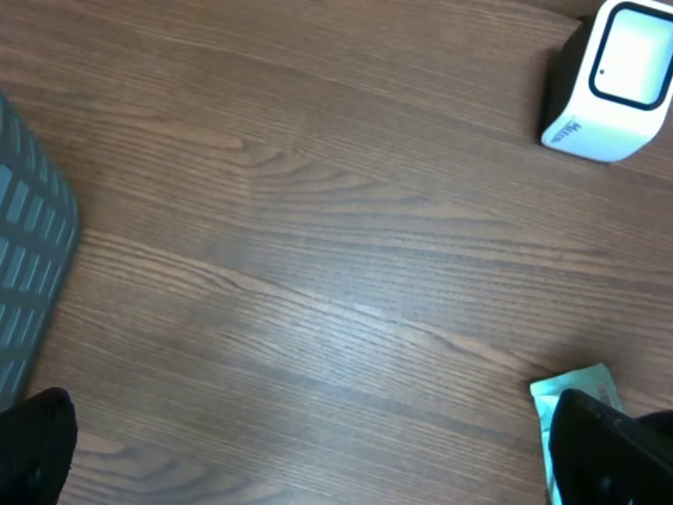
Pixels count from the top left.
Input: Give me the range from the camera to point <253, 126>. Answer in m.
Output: 0.430 metres.
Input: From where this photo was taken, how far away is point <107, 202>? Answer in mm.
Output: 393 millimetres.
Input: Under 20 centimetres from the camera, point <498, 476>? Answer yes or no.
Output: No.
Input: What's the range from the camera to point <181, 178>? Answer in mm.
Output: 408 millimetres.
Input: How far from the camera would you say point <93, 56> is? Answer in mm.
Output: 421 millimetres.
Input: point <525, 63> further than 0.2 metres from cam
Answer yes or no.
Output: Yes.
